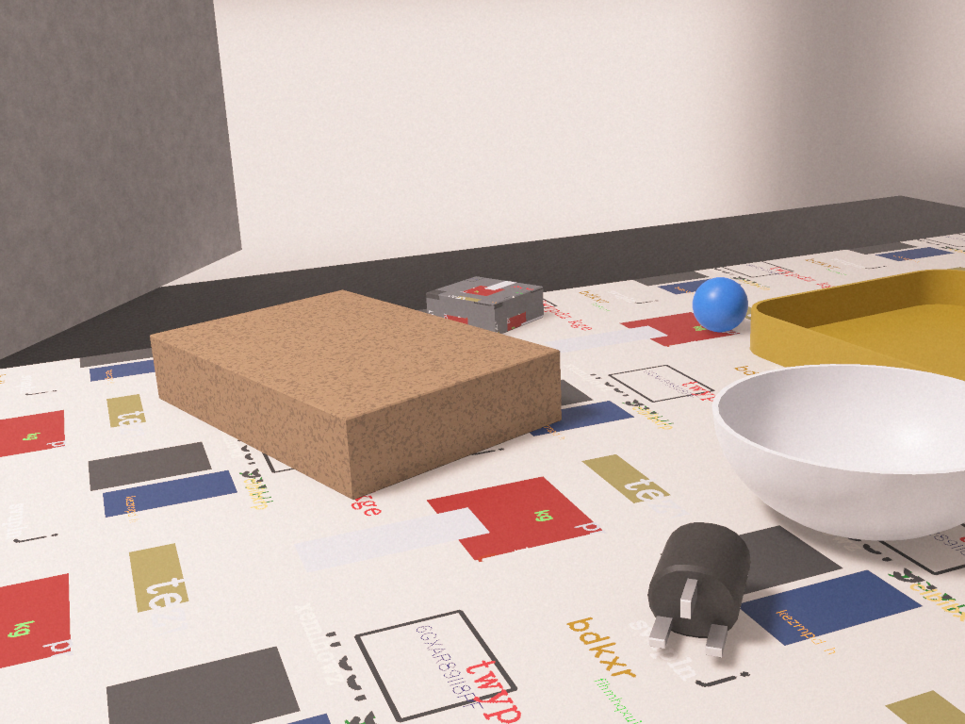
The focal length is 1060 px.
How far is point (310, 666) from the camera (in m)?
0.42
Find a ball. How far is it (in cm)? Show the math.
Pixel: (720, 304)
Endpoints: (693, 304), (747, 304)
Span in the image = 747 − 693 = 54 px
Actual span ≈ 4.1 cm
Depth = focal length × actual span / span in the image = 1060 × 4.1 / 54 = 80.5 cm
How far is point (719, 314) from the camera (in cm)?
81.0
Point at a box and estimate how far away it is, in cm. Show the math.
Pixel: (487, 304)
Endpoints: (426, 295), (543, 313)
Span in the image = √((543 − 426)² + (313 − 295)²) = 118 px
Actual span ≈ 9.9 cm
Depth = focal length × actual span / span in the image = 1060 × 9.9 / 118 = 88.9 cm
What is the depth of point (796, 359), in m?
0.73
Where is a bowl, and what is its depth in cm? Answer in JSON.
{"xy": [852, 436], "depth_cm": 57.8}
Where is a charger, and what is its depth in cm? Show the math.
Pixel: (698, 584)
Endpoints: (685, 636), (712, 523)
Span in the image = √((712 − 685)² + (636 − 523)²) = 116 px
Actual span ≈ 5.0 cm
Depth = focal length × actual span / span in the image = 1060 × 5.0 / 116 = 45.7 cm
